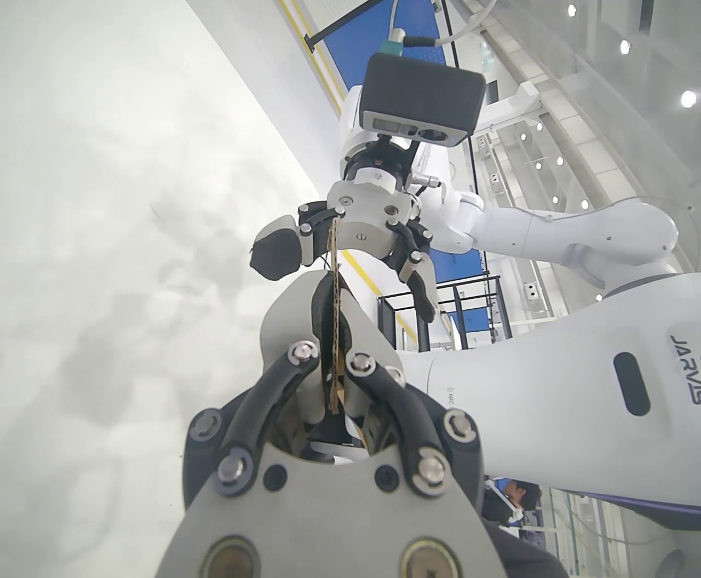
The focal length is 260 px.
(1) For this image, is the point at 586,180 less than 3000 mm away from the camera?
Solution: No
(2) For this image, is the point at 368,235 less than 100 mm away from the camera?
Solution: No
(3) For this image, is the point at 377,281 less than 5000 mm away from the camera?
Solution: Yes
(4) For this image, is the point at 506,139 less than 9000 mm away from the camera?
Solution: Yes
(5) For this image, is the point at 373,143 less than 130 mm away from the camera?
Solution: No
(6) For this image, is the point at 197,249 less than 770 mm away from the camera?
Solution: Yes
